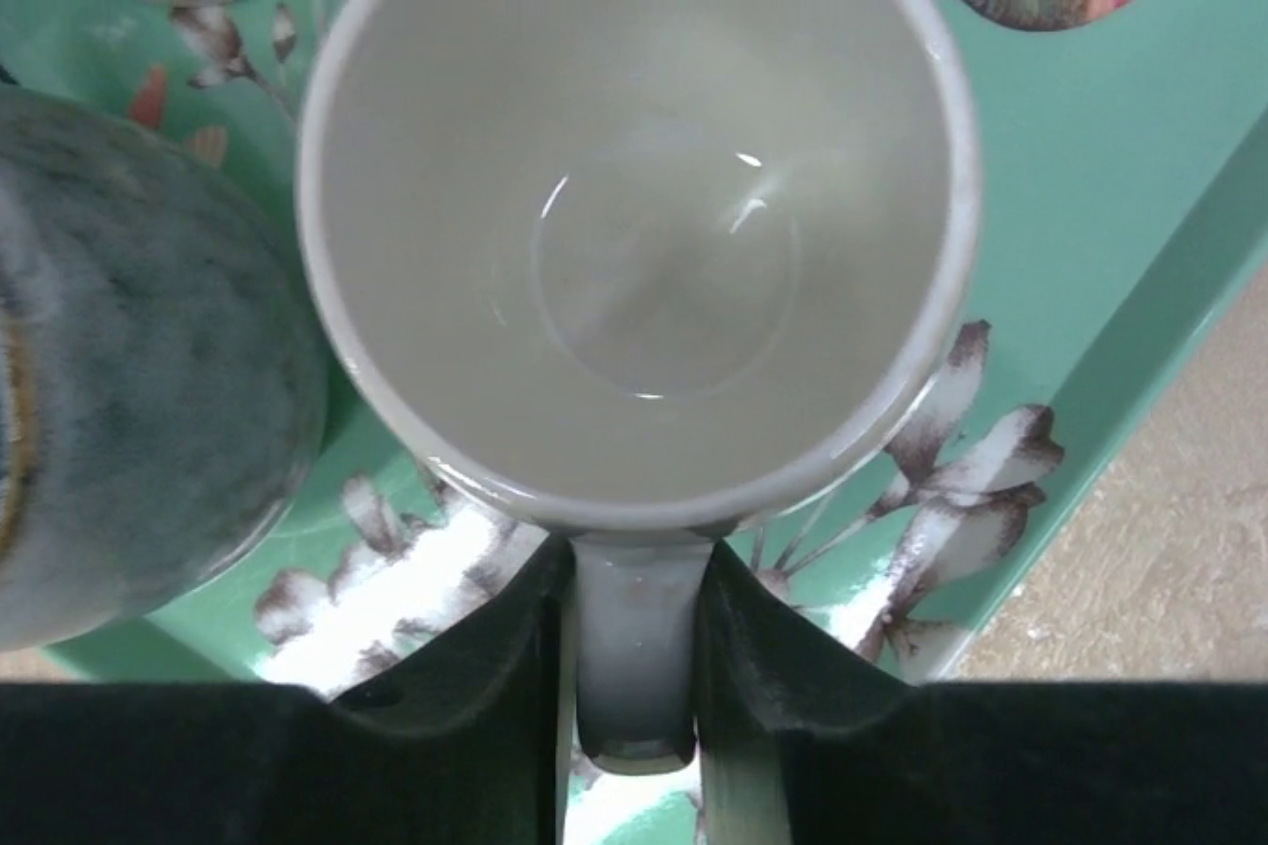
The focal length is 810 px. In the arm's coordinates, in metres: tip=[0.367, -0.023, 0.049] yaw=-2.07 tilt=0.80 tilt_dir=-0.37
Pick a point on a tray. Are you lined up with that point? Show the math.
Tray: at (1173, 116)
Where the gripper would land if lowered vertically: (635, 543)
Offset right in the picture: about 0.106 m
Offset up in the picture: about 0.083 m
Picture right, in the arm's axes = (cos(yaw), sin(yaw)) = (cos(-2.07), sin(-2.07)) = (-0.479, -0.878)
Picture up, in the arm's axes = (-sin(yaw), cos(yaw)) = (0.878, -0.479)
Move = offset right * picture right + offset up * picture up = 0.106 * (-0.479, -0.878) + 0.083 * (0.878, -0.479) = (0.022, -0.133) m
Goal = tip + move = (0.367, -0.023) + (0.022, -0.133) = (0.389, -0.156) m
Length of the move = sqrt(0.022^2 + (-0.133)^2) = 0.135 m
Lined up (within 0.02 m)? 0.135 >= 0.02, so no
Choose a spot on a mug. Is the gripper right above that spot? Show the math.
Mug: at (642, 191)
Where the gripper would land if lowered vertically: (635, 543)
Offset right in the picture: about 0.000 m
Offset up in the picture: about 0.064 m
Picture right, in the arm's axes = (cos(yaw), sin(yaw)) = (cos(-2.07), sin(-2.07)) = (-0.479, -0.878)
Picture up, in the arm's axes = (-sin(yaw), cos(yaw)) = (0.878, -0.479)
Move = offset right * picture right + offset up * picture up = 0.000 * (-0.479, -0.878) + 0.064 * (0.878, -0.479) = (0.056, -0.031) m
Goal = tip + move = (0.367, -0.023) + (0.056, -0.031) = (0.423, -0.054) m
Length of the move = sqrt(0.056^2 + (-0.031)^2) = 0.064 m
Lined up (within 0.02 m)? 0.064 >= 0.02, so no
